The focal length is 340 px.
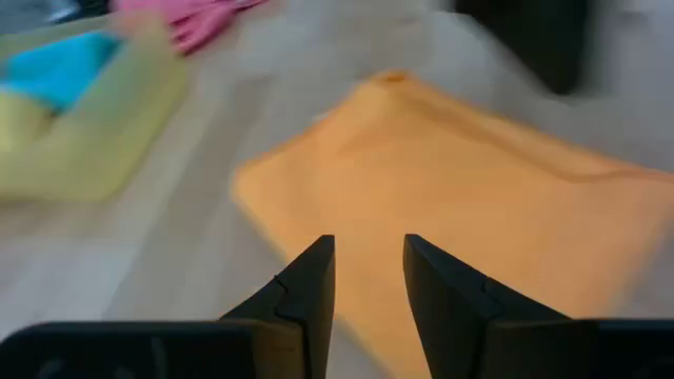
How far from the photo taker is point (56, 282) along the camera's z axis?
0.233m

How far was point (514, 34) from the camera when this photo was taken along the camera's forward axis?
0.167 m

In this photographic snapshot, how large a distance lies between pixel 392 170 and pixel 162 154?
0.202 m

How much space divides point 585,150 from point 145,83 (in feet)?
1.116

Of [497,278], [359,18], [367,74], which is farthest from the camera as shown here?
[359,18]

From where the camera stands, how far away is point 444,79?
0.853 ft

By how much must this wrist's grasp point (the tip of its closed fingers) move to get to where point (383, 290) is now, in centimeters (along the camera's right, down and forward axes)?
(1.2, 3.0, 6.1)

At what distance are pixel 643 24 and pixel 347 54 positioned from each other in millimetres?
224

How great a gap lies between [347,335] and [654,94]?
23.4cm

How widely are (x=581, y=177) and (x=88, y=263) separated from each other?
1.027 ft

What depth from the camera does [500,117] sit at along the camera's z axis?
22.0 centimetres

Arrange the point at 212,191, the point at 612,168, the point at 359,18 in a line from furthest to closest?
the point at 359,18 > the point at 212,191 > the point at 612,168

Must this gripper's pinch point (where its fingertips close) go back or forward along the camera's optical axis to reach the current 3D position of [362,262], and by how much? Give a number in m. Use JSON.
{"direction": "forward", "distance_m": 0.072}

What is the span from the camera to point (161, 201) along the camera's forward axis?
255 mm

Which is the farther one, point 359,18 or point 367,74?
point 359,18

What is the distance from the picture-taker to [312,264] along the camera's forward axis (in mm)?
82

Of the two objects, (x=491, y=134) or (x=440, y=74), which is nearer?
(x=491, y=134)

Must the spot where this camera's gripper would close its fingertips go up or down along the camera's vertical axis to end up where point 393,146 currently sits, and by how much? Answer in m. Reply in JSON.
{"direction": "up", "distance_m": 0.049}

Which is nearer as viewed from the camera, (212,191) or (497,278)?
(497,278)

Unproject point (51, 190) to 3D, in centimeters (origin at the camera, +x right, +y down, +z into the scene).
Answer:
(-22.5, -0.2, 26.3)

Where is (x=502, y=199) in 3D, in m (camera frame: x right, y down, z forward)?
(0.086, 0.004, 0.178)

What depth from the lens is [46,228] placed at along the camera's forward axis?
0.268 m

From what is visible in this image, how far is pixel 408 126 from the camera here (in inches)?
8.93

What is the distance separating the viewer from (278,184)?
22.8 centimetres

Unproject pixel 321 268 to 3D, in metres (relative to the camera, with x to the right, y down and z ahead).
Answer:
(-0.004, 0.018, 0.080)

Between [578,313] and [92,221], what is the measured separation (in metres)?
0.317

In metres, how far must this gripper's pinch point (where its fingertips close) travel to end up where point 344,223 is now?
0.087
